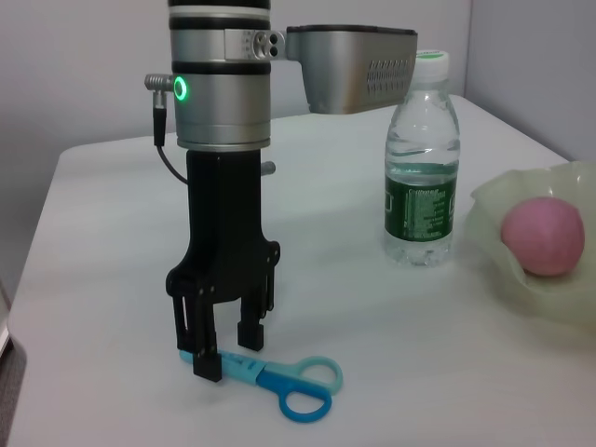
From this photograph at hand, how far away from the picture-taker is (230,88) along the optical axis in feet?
1.04

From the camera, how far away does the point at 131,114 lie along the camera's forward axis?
31.89 inches

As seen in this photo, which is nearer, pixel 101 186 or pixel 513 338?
pixel 513 338

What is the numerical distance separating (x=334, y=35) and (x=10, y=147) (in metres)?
0.64

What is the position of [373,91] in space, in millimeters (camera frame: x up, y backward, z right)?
(79, -334, 41)

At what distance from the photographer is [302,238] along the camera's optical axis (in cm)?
55.7

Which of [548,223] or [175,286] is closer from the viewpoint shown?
[175,286]

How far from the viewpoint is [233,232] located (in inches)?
13.59

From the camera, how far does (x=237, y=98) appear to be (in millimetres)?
321

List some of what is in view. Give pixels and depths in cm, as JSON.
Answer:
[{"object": "bottle", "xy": [422, 168], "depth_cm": 45.4}, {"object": "pink peach", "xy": [544, 236], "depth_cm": 45.2}]

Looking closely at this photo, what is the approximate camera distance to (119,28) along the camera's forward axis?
749mm

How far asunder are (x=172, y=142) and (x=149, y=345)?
0.42 m

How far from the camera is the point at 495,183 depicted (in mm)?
516

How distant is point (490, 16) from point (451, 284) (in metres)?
0.49

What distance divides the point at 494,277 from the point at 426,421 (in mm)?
173

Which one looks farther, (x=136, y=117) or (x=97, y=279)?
(x=136, y=117)

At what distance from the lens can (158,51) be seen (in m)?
0.78

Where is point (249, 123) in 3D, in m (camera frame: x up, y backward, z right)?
(0.059, -0.329, -0.032)
